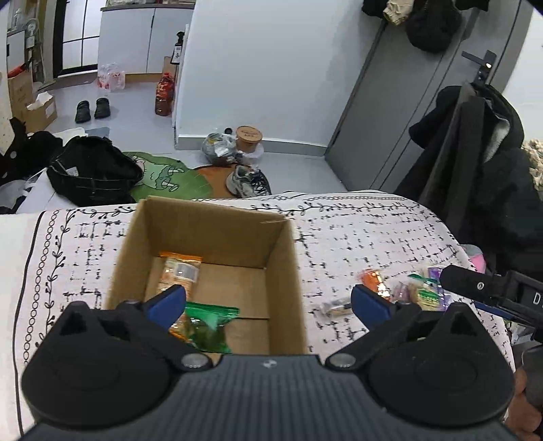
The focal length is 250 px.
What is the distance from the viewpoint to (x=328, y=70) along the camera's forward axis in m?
1.16

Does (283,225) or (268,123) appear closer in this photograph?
(283,225)

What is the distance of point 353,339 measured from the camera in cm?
28.7

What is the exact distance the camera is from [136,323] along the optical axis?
7.3cm

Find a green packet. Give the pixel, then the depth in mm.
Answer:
(208, 325), 223 mm

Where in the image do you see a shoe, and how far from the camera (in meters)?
(247, 179), 1.033 meters

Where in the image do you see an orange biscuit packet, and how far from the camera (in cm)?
[178,271], 26.5 cm

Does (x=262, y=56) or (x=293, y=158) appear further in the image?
(x=293, y=158)

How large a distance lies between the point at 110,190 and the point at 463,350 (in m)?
0.99

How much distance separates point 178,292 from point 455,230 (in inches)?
21.21

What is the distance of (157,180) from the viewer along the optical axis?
105.0 cm

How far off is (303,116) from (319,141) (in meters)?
0.24

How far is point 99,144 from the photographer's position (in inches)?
32.03

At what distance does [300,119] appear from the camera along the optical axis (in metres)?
1.37

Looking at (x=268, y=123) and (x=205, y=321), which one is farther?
(x=268, y=123)

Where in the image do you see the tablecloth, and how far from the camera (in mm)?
(356,230), 411 mm

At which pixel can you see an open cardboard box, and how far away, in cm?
(281, 257), 26.0 cm

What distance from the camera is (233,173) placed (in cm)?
108.6

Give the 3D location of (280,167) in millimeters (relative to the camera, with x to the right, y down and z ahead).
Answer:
(66, -334, 1400)

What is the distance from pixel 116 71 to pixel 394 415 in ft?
7.95

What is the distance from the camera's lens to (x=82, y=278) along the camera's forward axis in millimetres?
244

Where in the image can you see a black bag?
(91,173)

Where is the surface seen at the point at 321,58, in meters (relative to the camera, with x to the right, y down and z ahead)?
(0.276, -0.885, 1.095)
